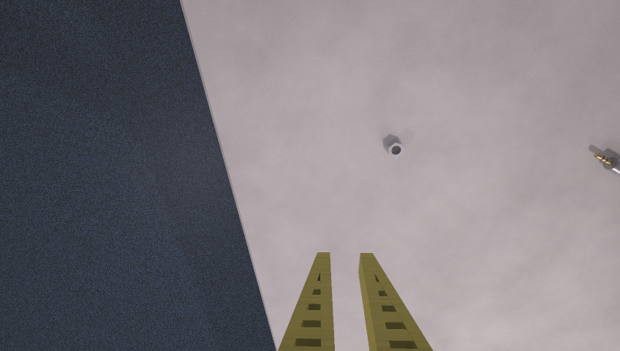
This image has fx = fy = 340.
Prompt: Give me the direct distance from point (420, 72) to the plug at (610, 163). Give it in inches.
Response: 5.7

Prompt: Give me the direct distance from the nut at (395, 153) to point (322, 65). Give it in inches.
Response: 2.9

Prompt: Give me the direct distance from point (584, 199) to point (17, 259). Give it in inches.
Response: 53.3

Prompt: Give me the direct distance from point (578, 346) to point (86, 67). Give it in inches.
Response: 38.7

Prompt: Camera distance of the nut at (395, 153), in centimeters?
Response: 22.4

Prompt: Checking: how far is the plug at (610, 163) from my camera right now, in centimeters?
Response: 22.5

